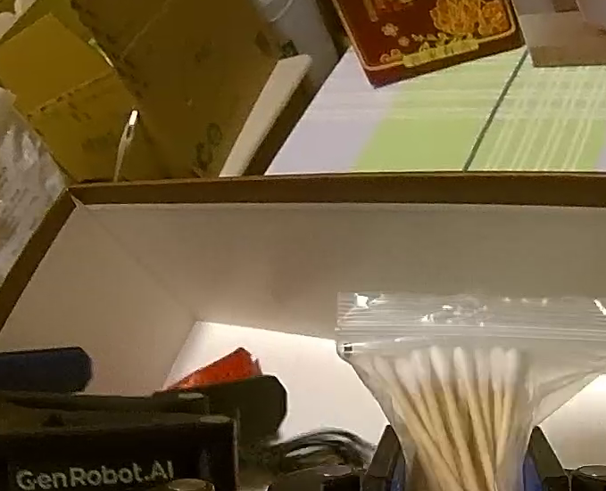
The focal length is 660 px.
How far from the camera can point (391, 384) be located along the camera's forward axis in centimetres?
14.0

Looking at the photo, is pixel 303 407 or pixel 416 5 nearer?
pixel 303 407

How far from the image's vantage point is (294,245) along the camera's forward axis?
0.842 ft

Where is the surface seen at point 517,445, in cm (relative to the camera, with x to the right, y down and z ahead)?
(4.1, 4.0, 12.3)

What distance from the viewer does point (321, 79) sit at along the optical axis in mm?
1484

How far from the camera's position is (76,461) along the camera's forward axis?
137mm

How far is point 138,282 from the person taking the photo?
347mm

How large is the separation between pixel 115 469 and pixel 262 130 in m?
1.060

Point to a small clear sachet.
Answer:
(467,445)

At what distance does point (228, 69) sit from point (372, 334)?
42.75 inches

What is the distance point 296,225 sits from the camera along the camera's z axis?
0.244 metres

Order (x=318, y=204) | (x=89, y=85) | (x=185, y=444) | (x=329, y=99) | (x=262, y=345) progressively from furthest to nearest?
(x=89, y=85) > (x=329, y=99) > (x=262, y=345) > (x=318, y=204) > (x=185, y=444)

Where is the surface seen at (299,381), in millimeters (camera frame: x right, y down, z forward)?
(-3, 65, 319)

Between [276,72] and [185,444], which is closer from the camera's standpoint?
[185,444]

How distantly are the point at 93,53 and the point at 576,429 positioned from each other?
87.8cm

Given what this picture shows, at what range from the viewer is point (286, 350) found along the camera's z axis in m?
0.335

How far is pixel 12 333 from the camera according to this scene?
290 mm

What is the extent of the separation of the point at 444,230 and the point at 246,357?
0.159m
